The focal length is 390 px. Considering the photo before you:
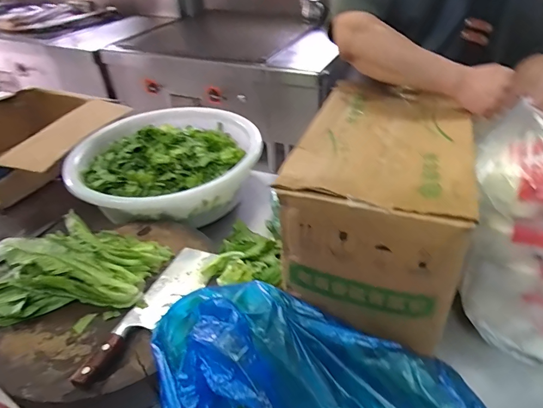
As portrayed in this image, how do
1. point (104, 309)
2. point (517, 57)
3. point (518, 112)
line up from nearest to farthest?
1. point (518, 112)
2. point (104, 309)
3. point (517, 57)

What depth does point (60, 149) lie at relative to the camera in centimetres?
120.3

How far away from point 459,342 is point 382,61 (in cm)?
56.3

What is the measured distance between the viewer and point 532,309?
23.69 inches

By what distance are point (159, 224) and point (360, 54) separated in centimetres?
57.8

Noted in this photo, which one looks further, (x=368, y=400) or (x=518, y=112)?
(x=518, y=112)

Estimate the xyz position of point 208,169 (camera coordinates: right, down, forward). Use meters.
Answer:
(-0.155, -0.085, 0.993)

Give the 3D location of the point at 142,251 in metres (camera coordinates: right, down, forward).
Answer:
(-0.251, 0.094, 0.789)

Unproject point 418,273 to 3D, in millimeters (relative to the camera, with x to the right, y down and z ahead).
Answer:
(202, 95, 519)

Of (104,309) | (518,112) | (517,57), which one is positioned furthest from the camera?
(517,57)

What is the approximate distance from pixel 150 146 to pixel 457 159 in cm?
71.0

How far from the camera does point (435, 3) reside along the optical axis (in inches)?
31.16

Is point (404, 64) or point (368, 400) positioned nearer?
point (368, 400)

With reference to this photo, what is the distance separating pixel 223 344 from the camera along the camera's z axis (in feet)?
1.488

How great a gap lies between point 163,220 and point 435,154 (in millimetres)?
615

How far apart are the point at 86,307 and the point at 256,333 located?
339 millimetres

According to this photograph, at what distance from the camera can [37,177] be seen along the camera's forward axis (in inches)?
40.72

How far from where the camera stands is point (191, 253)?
811mm

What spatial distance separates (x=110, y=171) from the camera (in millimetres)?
964

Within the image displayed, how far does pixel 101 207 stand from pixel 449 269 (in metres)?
0.716

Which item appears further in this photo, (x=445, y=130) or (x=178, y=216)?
(x=178, y=216)

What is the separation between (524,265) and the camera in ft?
1.943

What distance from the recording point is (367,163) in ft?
2.008
